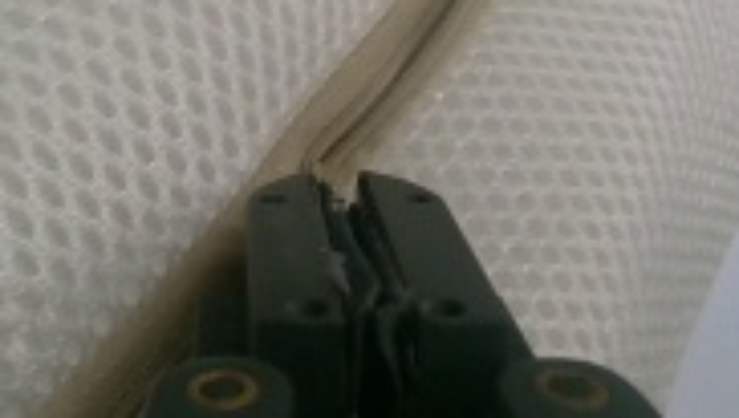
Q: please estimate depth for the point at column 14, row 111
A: about 8.3cm
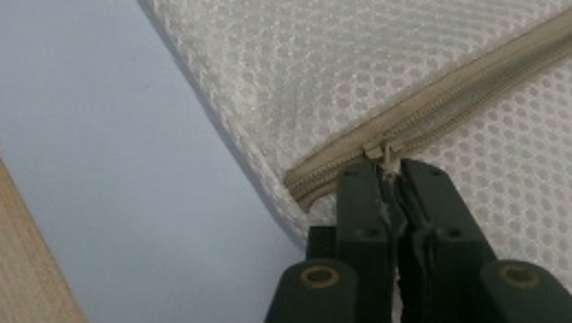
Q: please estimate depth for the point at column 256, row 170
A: about 10.2cm
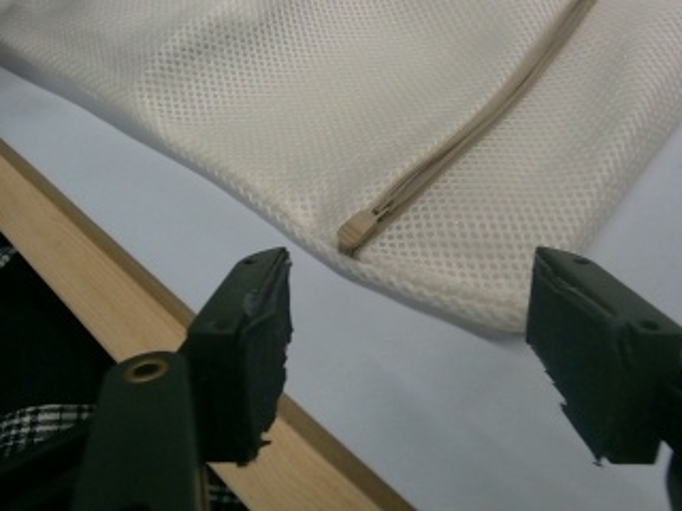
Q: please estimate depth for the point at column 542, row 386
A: about 14.9cm
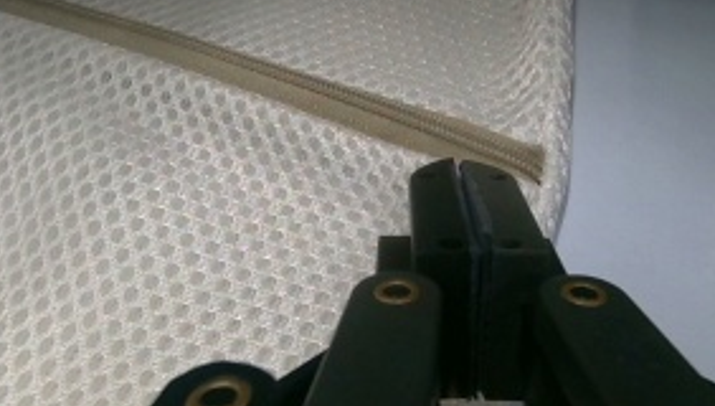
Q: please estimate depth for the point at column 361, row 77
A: about 12.8cm
